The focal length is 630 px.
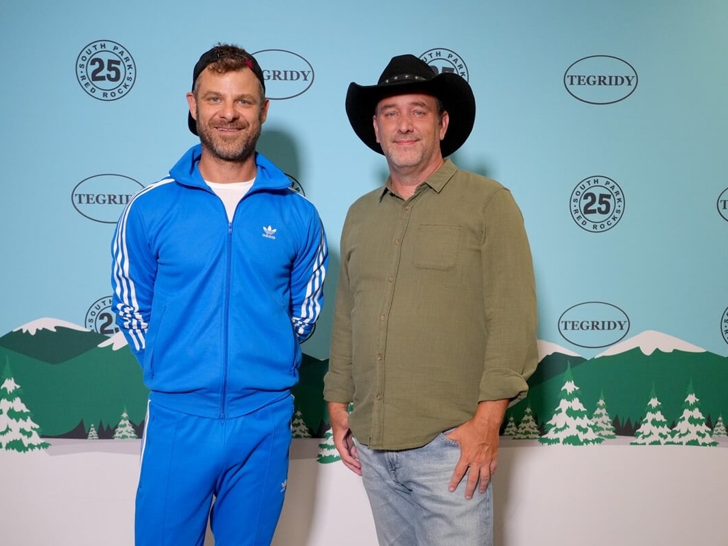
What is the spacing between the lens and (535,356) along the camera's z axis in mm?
1517

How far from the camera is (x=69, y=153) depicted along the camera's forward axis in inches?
88.7

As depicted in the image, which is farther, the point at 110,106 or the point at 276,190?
the point at 110,106

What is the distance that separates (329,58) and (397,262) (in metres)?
1.06

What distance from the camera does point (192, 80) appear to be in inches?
90.7

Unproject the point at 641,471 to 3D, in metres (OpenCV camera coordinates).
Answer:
(1.06, 0.76, 2.44)

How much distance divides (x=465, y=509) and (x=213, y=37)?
5.88 ft

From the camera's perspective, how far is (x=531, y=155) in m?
2.38

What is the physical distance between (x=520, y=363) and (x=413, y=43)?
1368mm

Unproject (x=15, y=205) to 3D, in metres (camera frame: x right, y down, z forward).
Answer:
(-1.26, -0.25, 2.24)

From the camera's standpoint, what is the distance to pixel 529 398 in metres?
2.41

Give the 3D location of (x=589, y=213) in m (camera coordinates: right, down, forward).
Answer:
(0.85, -0.22, 2.40)

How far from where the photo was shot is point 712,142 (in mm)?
2452

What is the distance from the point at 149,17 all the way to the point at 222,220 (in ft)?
3.54

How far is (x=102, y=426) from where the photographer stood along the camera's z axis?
2276 mm

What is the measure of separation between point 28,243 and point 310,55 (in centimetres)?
123

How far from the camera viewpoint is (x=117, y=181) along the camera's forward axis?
2.27 metres

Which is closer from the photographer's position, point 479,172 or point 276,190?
point 276,190

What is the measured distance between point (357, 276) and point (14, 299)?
136 centimetres

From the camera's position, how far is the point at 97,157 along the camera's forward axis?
2.26 m

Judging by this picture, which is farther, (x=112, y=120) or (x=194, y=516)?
(x=112, y=120)
